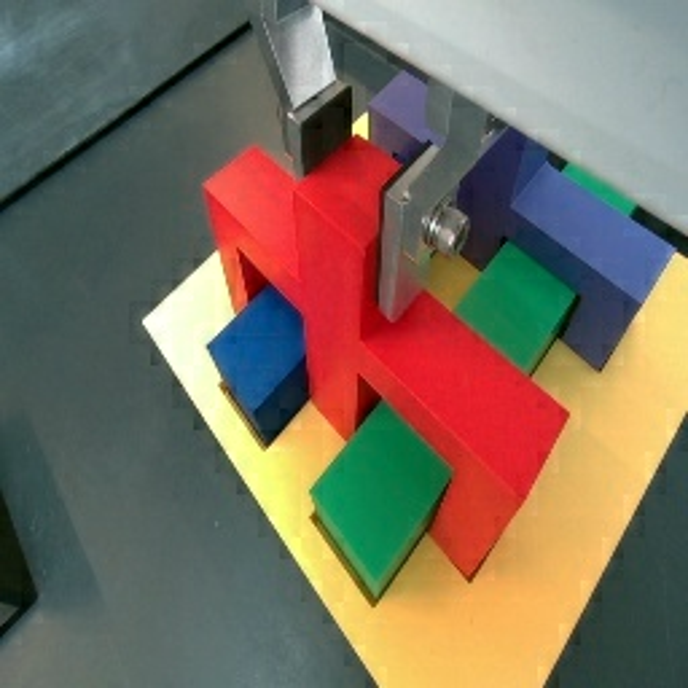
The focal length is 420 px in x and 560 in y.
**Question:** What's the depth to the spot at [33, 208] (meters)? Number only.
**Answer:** 0.37

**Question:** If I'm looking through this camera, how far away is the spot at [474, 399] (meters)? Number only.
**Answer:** 0.13

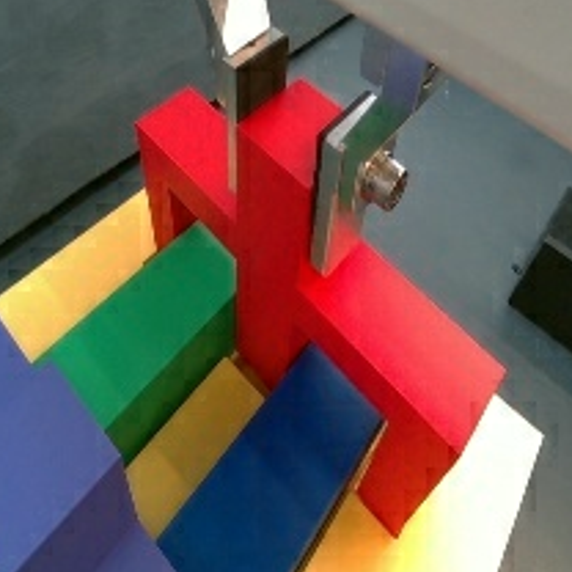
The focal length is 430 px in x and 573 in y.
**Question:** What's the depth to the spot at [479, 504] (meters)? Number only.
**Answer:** 0.19

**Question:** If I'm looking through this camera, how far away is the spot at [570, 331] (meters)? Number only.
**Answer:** 0.30

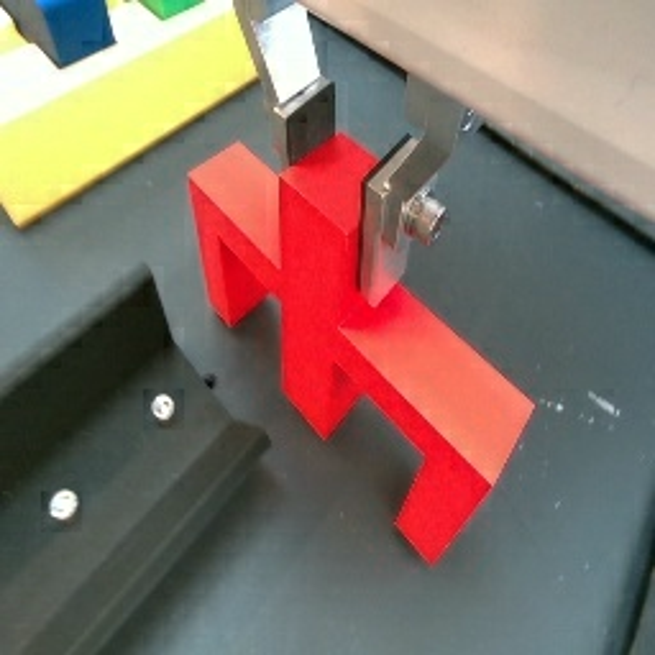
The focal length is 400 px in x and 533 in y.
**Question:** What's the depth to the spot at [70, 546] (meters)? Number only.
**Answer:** 0.17

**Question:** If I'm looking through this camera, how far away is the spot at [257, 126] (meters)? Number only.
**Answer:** 0.32

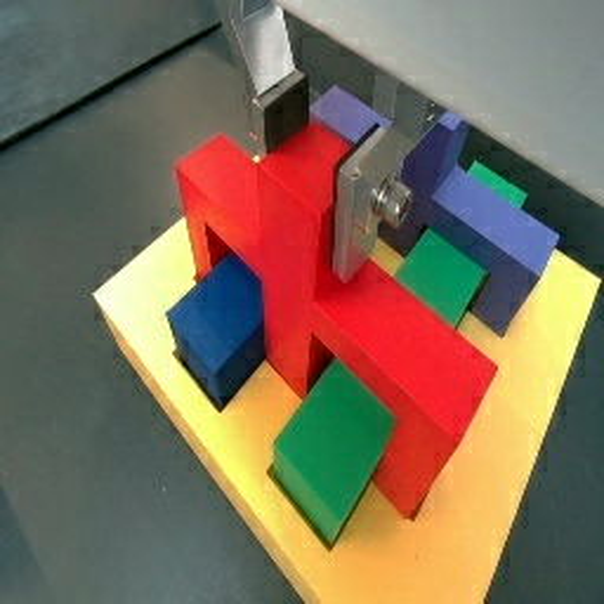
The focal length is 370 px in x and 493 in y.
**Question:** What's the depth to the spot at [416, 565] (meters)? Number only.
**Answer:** 0.16

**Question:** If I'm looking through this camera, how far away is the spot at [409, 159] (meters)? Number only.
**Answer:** 0.21

